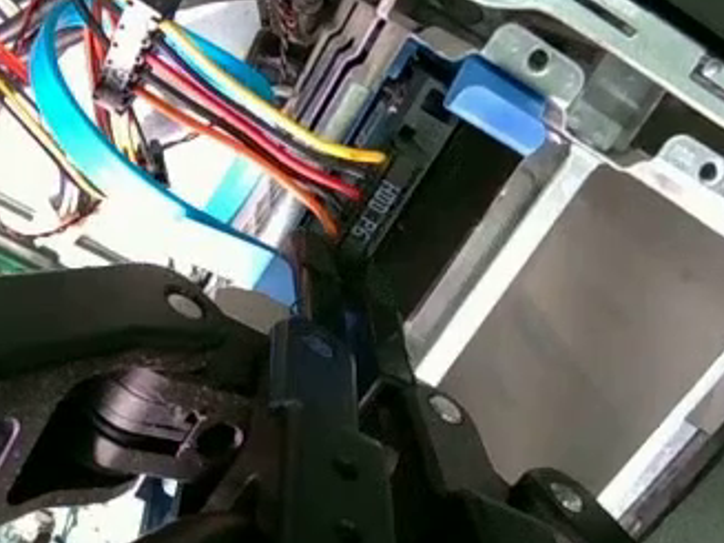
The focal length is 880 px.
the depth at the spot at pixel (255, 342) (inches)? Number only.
4.8
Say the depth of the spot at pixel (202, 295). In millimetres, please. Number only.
115
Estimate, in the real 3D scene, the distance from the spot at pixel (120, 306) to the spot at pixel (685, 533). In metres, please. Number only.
0.116
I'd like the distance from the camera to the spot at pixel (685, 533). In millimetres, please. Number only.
164
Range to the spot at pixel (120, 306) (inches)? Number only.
4.0
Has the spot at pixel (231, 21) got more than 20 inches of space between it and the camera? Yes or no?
No
